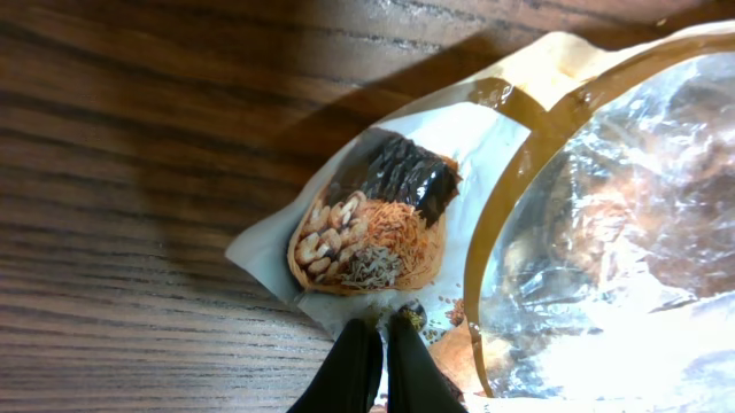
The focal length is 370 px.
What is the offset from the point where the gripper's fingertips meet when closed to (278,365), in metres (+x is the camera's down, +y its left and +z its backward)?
(0.007, 0.022, 0.000)

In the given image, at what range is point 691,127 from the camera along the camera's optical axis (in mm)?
75

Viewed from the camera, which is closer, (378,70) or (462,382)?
(378,70)

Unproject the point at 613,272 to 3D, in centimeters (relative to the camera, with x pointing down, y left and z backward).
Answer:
(1.5, -5.8, -8.8)

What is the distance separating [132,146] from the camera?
0.209ft

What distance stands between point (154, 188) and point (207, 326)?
0.035 metres

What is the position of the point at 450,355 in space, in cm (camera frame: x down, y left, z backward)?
(3.6, -2.0, -9.1)

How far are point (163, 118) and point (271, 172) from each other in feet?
0.066

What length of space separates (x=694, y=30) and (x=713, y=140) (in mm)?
23

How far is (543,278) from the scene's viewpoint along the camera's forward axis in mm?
85

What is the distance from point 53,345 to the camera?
79 mm

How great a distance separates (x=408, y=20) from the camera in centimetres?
6.3

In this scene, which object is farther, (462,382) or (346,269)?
(462,382)

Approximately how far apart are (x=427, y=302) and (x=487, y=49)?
0.053 metres

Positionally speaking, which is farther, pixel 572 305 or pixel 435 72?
pixel 572 305

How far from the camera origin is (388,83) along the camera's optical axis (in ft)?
0.221

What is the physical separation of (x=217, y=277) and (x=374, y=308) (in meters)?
0.034

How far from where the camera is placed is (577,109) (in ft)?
0.230

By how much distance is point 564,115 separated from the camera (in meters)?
0.070

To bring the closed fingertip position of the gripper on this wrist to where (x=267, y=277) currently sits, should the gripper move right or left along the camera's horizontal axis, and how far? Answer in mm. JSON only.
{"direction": "left", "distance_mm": 20}

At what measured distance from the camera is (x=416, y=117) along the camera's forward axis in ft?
0.218

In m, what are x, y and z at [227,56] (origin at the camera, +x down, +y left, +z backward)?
(-0.025, 0.023, -0.060)

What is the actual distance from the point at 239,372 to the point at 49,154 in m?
0.064

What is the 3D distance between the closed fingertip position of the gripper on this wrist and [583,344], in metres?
0.057
